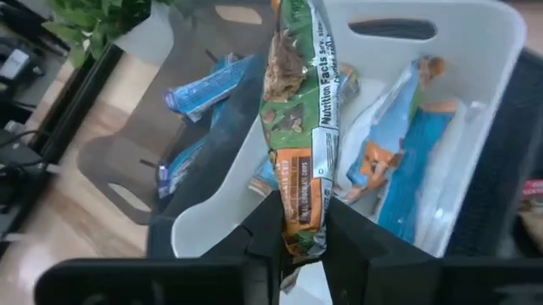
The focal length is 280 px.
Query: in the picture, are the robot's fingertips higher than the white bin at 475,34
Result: no
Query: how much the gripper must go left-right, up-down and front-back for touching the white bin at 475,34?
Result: right: 0.100 m / up: 0.065 m / forward: 0.067 m
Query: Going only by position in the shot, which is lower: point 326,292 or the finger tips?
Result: point 326,292
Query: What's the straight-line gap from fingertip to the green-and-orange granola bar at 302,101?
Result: 0.041 m
